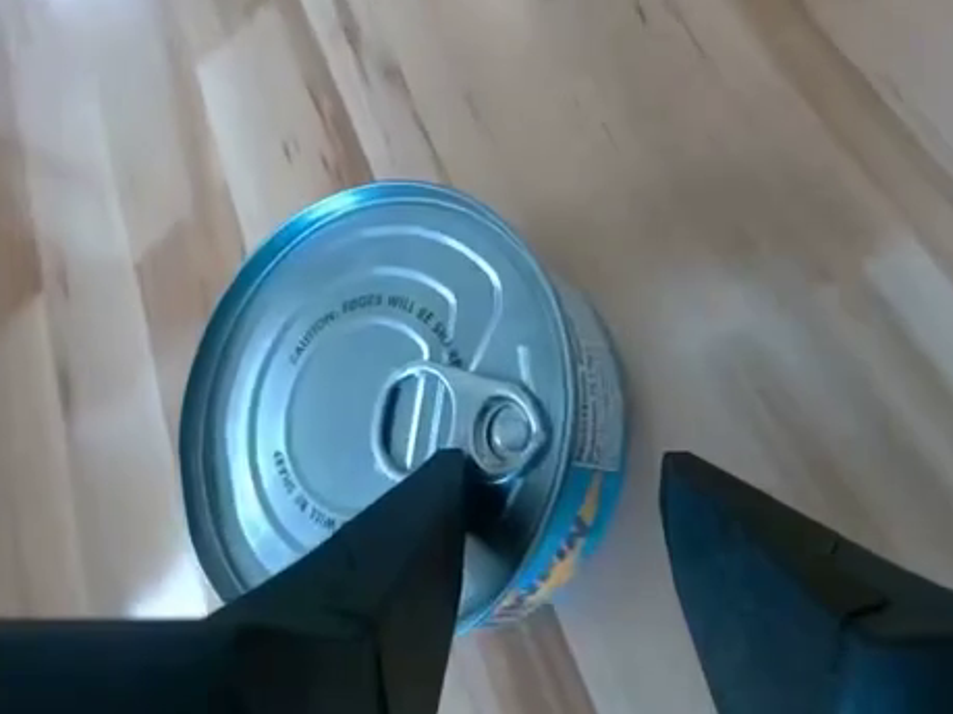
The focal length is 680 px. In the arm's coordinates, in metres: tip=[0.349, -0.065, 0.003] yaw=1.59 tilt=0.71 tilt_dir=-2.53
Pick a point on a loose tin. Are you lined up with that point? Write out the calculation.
Loose tin: at (397, 405)
Where the gripper would land if lowered vertically: (573, 487)
Error right in the picture ≈ -0.028 m
Error up in the picture ≈ 0.014 m
Picture right, in the arm's axes = (cos(yaw), sin(yaw)) = (cos(1.59), sin(1.59)) = (-0.019, 1.000)
Picture up, in the arm's axes = (-sin(yaw), cos(yaw)) = (-1.000, -0.019)
Move = error right * picture right + error up * picture up = -0.028 * (-0.019, 1.000) + 0.014 * (-1.000, -0.019) = (-0.013, -0.028) m
Target = tip + move = (0.349, -0.065) + (-0.013, -0.028) = (0.336, -0.093) m
Length of the move = sqrt((-0.013)^2 + (-0.028)^2) = 0.031 m
Lined up (within 0.02 m)? 0.031 >= 0.02, so no
